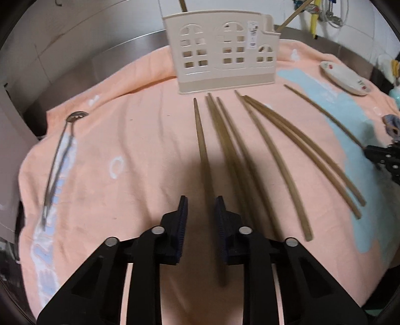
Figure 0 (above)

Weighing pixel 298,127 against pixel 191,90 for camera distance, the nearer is pixel 298,127.
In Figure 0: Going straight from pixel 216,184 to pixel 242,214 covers 37 mm.
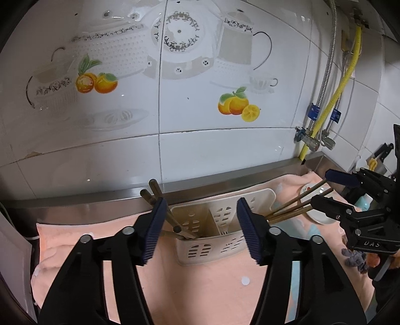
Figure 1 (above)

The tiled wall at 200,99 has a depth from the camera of 231 mm.
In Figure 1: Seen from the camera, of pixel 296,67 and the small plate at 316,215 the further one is the small plate at 316,215.
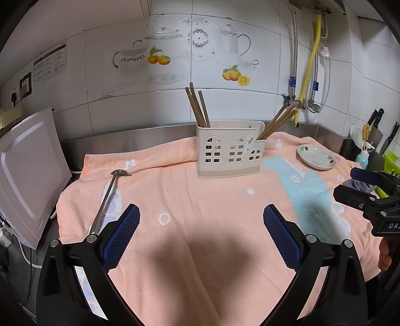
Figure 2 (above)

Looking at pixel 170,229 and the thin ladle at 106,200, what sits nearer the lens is pixel 170,229.
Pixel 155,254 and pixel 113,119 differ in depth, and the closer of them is pixel 155,254.
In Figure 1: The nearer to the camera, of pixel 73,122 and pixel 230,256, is pixel 73,122.
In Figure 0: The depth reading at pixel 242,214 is 123 mm.
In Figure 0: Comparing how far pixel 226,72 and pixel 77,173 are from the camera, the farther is pixel 226,72.
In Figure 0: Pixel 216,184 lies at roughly 143 mm from the camera.
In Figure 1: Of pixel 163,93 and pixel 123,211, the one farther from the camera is pixel 123,211.
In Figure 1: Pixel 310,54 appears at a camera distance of 232 mm.
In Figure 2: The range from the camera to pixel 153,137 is 443 mm.
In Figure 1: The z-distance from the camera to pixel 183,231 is 173 mm.
